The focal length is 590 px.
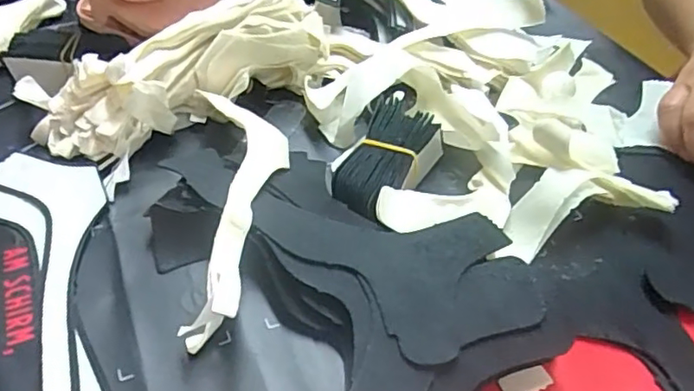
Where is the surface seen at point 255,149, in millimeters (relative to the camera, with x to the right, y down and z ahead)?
(-53, -27, 343)

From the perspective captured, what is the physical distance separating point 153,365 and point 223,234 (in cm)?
6.9

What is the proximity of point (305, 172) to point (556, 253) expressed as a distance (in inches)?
6.04

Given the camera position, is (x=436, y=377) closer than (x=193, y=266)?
Yes

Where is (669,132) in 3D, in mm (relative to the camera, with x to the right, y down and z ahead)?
(206, -40, 379)

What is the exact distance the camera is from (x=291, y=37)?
1.236 ft

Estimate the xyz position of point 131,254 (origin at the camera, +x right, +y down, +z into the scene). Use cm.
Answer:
(-11.8, 3.2, 32.3)

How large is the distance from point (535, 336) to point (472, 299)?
3.1 cm

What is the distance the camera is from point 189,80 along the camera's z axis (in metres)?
0.375

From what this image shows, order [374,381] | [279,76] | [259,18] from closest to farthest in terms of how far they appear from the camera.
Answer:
[374,381]
[259,18]
[279,76]

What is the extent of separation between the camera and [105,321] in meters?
0.293

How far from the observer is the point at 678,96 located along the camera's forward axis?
375 mm

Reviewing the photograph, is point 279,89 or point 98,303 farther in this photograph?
point 279,89

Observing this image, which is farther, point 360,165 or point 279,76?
point 279,76

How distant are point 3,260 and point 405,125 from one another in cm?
23.4

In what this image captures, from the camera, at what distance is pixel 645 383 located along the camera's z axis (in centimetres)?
27.4

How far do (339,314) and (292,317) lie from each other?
2.6 cm

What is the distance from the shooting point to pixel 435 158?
366 mm

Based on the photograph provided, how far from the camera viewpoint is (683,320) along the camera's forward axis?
0.969 feet

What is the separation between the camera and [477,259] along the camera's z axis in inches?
11.43

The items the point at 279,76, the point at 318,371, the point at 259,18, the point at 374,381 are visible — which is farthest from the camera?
the point at 279,76

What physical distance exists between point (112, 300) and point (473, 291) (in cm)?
18.1

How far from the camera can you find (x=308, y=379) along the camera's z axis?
274 millimetres
